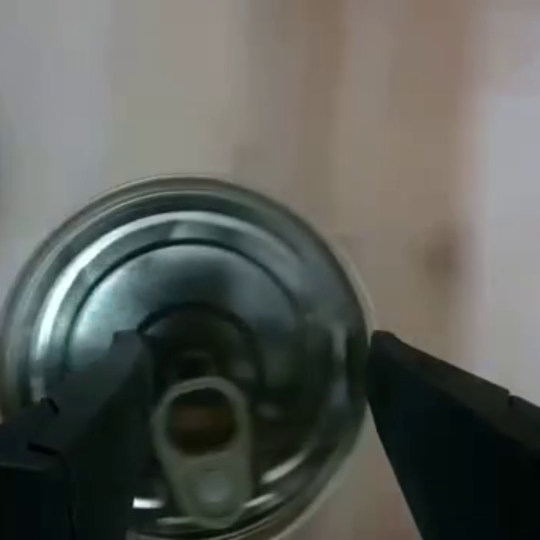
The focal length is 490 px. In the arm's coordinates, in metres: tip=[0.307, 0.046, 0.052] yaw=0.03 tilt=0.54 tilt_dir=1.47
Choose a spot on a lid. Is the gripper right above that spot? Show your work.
Lid: pixel (185, 300)
Spot straight below the gripper: (242, 360)
Offset right in the picture ≈ -0.017 m
Offset up in the picture ≈ 0.017 m
Picture right, in the arm's axes = (cos(yaw), sin(yaw)) = (cos(0.03), sin(0.03)) = (1.000, 0.030)
Picture up, in the arm's axes = (-sin(yaw), cos(yaw)) = (-0.030, 1.000)
Move = offset right · picture right + offset up · picture up = -0.017 · (1.000, 0.030) + 0.017 · (-0.030, 1.000) = (-0.018, 0.016) m
Goal = tip + move = (0.307, 0.046) + (-0.018, 0.016) = (0.289, 0.062) m
Length of the move = √((-0.018)² + 0.016²) = 0.024 m
Lined up (within 0.02 m)? 0.024 ≥ 0.02, so no
